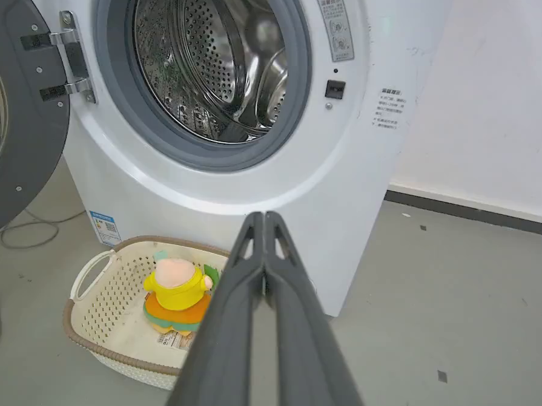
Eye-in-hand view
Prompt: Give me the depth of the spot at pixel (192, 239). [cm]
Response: From where the picture was taken, the spot at pixel (192, 239) is about 61.9cm away.

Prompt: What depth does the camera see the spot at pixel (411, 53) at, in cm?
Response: The spot at pixel (411, 53) sits 32.3cm from the camera.

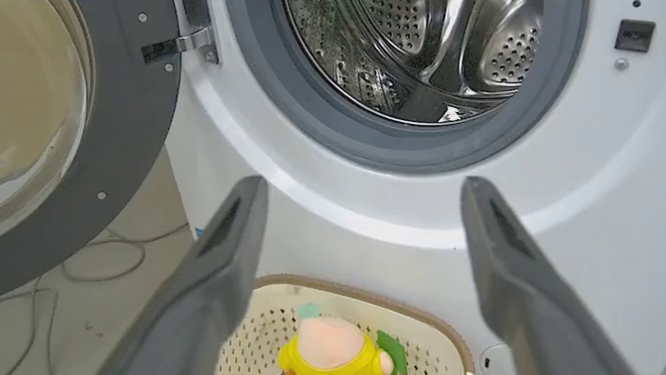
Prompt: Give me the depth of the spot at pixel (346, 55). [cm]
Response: From where the picture was taken, the spot at pixel (346, 55) is about 81.1cm away.

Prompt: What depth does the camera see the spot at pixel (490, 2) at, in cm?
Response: The spot at pixel (490, 2) sits 71.8cm from the camera.

